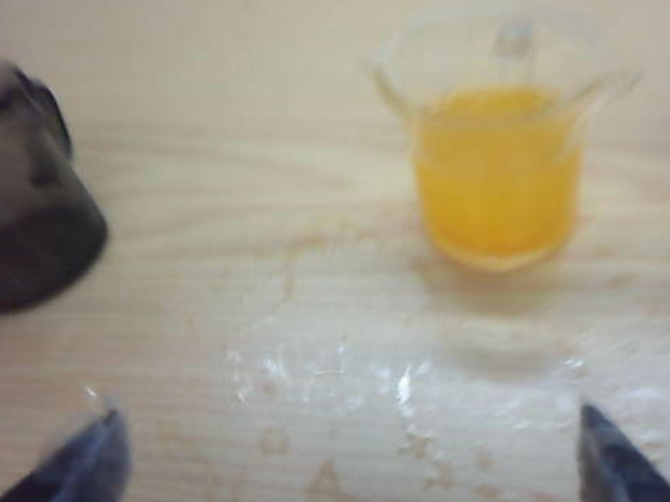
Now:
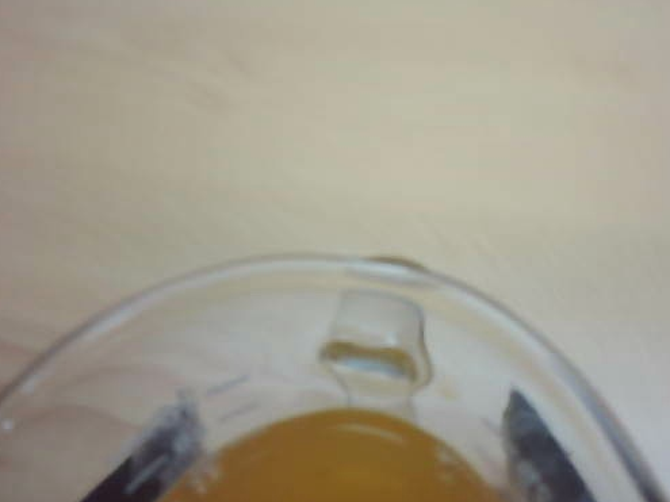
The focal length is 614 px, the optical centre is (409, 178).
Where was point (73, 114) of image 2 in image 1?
[156, 16]
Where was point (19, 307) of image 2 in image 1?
[147, 114]
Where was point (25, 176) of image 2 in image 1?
[132, 52]
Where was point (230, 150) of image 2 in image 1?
[269, 23]
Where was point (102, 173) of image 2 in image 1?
[184, 45]
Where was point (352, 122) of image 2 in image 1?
out of view
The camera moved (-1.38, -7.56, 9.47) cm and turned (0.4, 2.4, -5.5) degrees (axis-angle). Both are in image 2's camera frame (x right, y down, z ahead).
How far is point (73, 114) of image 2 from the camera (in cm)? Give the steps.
Same point in image 1: (156, 16)
Lens distortion: small
Without the rotation = (156, 16) rotated by (-0.4, -2.4, 5.5) degrees = (143, -7)
Disparity in y = -7 - 114 = -121 px
Pixels from centre = -7 - 178 = -185 px
Depth = (focal length * move down - pixels from centre * move ahead) / disparity = (614 * (-7.56) - (-185) * 9.47) / (-121) = (-4641.84 - (-1751.95)) / (-121) = -2889.89 / (-121) = 23.9 cm
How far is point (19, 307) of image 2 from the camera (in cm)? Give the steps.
Same point in image 1: (147, 114)
Lens distortion: small
Without the rotation = (147, 114) rotated by (-0.4, -2.4, 5.5) degrees = (124, 91)
Disparity in y = 91 - 307 = -216 px
Pixels from centre = 91 - 178 = -87 px
Depth = (focal length * move down - pixels from centre * move ahead) / disparity = (614 * (-7.56) - (-87) * 9.47) / (-216) = (-4641.84 - (-823.89)) / (-216) = -3817.95 / (-216) = 17.7 cm
